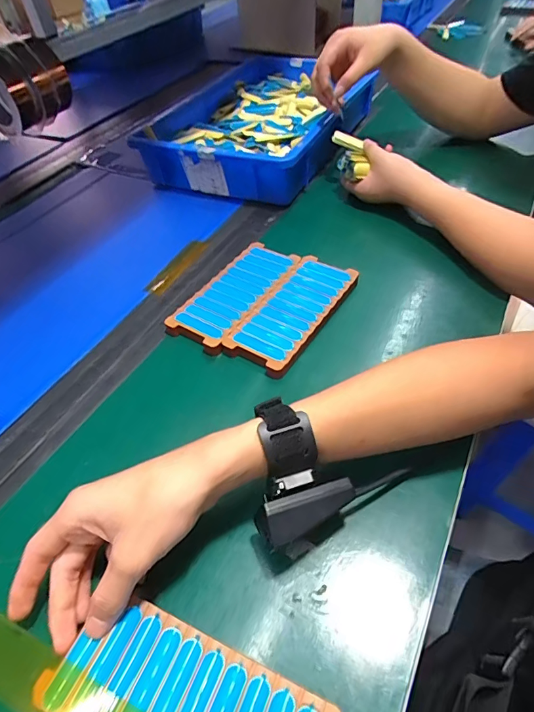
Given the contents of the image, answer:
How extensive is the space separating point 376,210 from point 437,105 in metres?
0.256

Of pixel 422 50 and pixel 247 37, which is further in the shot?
pixel 247 37

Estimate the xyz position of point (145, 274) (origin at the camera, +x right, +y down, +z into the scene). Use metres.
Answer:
(-0.192, -0.130, 0.674)

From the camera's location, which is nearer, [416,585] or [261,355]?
[416,585]

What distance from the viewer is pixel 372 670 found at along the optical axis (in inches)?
10.56

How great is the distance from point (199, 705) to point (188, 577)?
2.96 inches

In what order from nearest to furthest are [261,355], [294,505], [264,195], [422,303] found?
[294,505] → [261,355] → [422,303] → [264,195]

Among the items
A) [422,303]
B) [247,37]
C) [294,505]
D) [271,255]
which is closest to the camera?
[294,505]

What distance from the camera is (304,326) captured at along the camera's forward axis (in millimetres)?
445

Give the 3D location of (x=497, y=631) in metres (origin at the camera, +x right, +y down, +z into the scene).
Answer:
(0.203, 0.242, 0.373)

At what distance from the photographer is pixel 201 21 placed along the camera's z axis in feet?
4.335

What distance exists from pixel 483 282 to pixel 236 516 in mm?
375

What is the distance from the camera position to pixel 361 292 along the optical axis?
0.494 metres

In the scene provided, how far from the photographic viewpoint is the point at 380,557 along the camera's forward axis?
0.312 m

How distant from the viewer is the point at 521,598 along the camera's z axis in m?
0.385

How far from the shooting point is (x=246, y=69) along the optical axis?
84.7 centimetres

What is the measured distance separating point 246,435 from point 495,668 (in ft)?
0.912

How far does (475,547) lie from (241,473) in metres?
0.944

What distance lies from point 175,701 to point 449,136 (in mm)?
851

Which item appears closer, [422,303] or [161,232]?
[422,303]

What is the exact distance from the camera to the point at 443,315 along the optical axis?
467 millimetres

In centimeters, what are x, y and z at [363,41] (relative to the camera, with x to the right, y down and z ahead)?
(13.1, -43.0, 58.0)

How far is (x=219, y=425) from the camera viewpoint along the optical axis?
402mm
